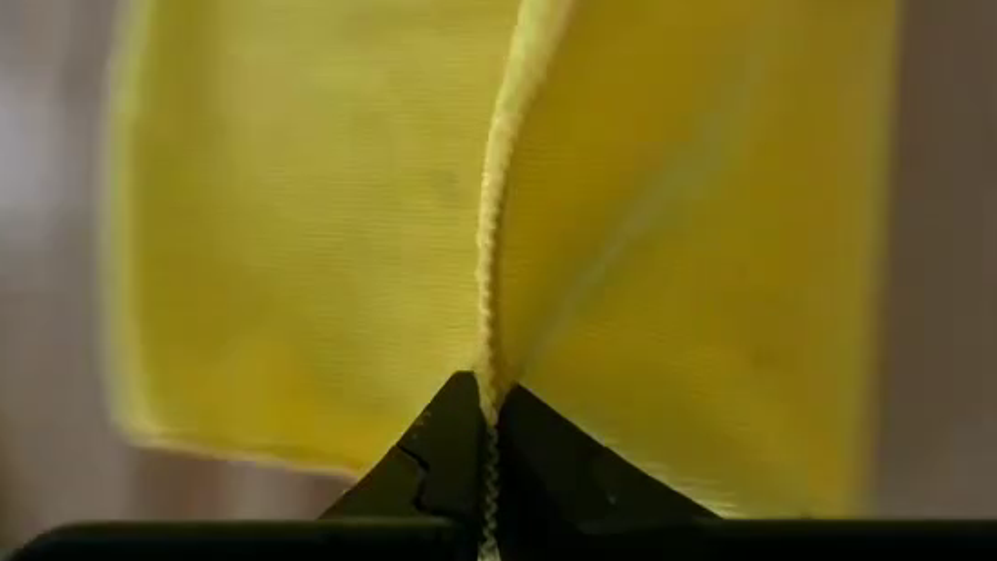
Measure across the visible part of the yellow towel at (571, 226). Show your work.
Actual span ≈ 24.3 cm
Edges: (108, 201), (878, 244)
Span in pixels = √((878 − 108)² + (244 − 201)²) = 771 px
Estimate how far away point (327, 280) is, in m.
0.186
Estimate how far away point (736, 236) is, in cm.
15.6
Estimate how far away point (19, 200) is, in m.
0.225
